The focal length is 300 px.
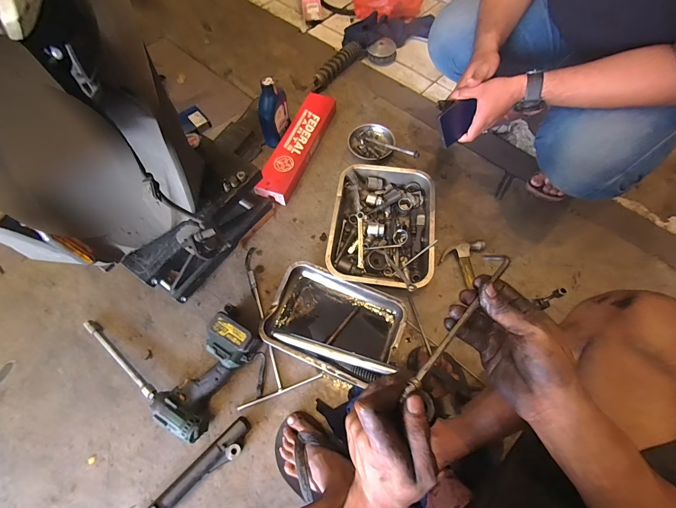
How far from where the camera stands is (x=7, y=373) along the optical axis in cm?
71.5

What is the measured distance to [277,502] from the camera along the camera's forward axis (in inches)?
24.15

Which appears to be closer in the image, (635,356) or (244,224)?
(635,356)

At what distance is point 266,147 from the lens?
1.026 m

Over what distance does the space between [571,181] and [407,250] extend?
0.381m

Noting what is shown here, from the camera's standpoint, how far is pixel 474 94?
62.0 cm

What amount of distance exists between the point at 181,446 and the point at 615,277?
1140 millimetres

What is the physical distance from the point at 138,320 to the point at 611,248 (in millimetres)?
1285

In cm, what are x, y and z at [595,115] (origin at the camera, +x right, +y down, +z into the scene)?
(48.8, -26.2, 57.2)

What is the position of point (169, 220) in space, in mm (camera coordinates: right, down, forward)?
(-365, -72, 656)

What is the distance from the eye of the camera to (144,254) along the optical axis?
25.65 inches

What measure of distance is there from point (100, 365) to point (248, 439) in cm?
40.6

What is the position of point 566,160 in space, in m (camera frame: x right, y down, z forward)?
(0.464, -0.188, 0.612)

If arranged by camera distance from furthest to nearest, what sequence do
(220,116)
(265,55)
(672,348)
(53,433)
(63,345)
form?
(265,55) > (220,116) > (63,345) > (53,433) > (672,348)

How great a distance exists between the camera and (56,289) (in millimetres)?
809

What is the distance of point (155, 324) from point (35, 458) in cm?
34.1

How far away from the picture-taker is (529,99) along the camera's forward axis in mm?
596

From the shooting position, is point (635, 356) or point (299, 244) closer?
point (635, 356)

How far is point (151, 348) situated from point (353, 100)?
1.053 meters

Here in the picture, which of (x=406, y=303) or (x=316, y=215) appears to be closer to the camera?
(x=406, y=303)

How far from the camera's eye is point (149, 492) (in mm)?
626

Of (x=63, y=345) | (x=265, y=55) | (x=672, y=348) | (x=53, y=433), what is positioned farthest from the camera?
(x=265, y=55)

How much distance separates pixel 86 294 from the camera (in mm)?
805
